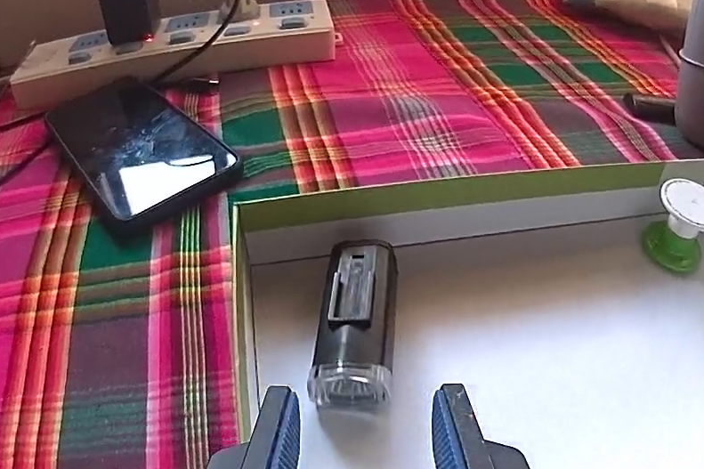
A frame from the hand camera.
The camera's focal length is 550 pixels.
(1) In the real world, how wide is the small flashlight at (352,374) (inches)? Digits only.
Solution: 1
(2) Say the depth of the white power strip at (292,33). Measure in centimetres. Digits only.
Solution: 37
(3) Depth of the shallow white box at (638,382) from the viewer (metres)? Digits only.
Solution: 0.19
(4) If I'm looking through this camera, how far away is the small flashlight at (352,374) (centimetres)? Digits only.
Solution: 17
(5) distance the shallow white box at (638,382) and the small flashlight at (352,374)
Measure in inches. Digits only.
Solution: 4
